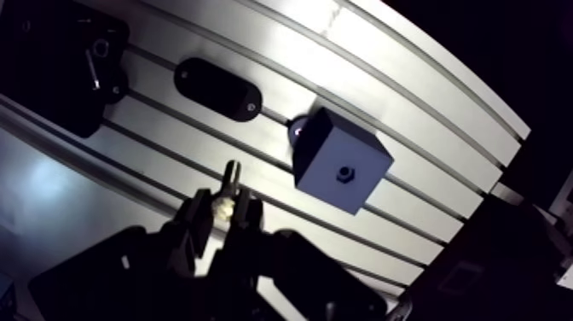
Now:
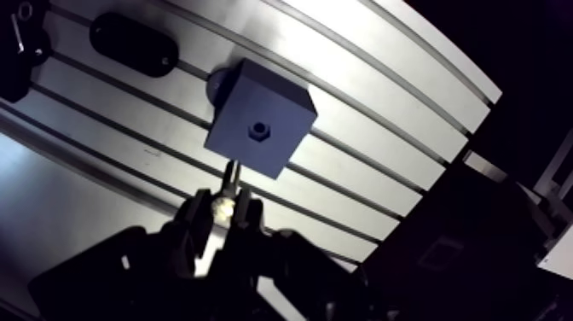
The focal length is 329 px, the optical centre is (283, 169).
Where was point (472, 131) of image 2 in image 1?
[506, 165]
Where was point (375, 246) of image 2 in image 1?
[421, 270]
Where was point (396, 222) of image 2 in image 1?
[441, 248]
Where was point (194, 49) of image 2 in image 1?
[277, 97]
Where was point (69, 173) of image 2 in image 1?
[141, 209]
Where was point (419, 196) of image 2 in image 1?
[461, 224]
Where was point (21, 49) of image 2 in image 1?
[97, 87]
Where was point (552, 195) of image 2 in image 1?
[567, 215]
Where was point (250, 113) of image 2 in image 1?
[338, 159]
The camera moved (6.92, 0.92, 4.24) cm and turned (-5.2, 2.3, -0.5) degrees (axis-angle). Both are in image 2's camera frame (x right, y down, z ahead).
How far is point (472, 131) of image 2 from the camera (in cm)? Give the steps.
Same point in image 1: (506, 165)
Lens distortion: too large to triangulate
Depth ≈ 36.6 cm
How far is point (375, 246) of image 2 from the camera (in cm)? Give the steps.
Same point in image 1: (421, 270)
Lens distortion: too large to triangulate
Depth ≈ 45.8 cm
